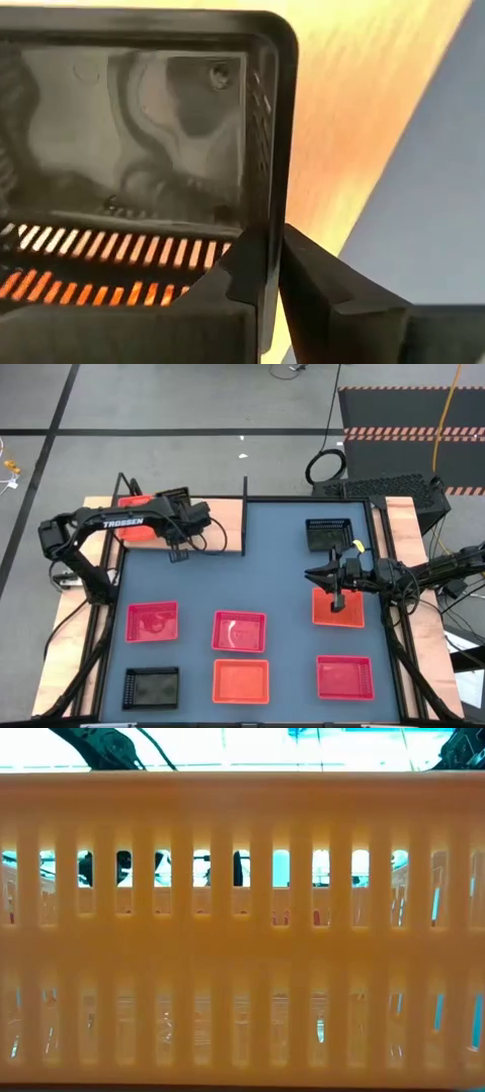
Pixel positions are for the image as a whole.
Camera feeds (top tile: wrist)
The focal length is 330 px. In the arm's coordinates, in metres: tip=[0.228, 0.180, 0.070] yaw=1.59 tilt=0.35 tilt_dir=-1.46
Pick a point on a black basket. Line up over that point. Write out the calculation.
Black basket: pixel (137, 132)
Where the gripper would land: (295, 196)
Offset right in the image ≈ -0.068 m
Offset up in the image ≈ 0.026 m
Image right, in the arm's axes = (cos(yaw), sin(yaw)) = (cos(1.59), sin(1.59)) = (-0.019, 1.000)
Image up, in the arm's axes = (-sin(yaw), cos(yaw)) = (-1.000, -0.019)
Move = offset right * image right + offset up * image up = -0.068 * (-0.019, 1.000) + 0.026 * (-1.000, -0.019) = (-0.025, -0.068) m
Goal = tip + move = (0.228, 0.180) + (-0.025, -0.068) = (0.203, 0.112) m
Length of the move = sqrt((-0.025)^2 + (-0.068)^2) = 0.072 m
Lined up already (within 0.02 m)? 0.072 >= 0.02, so no
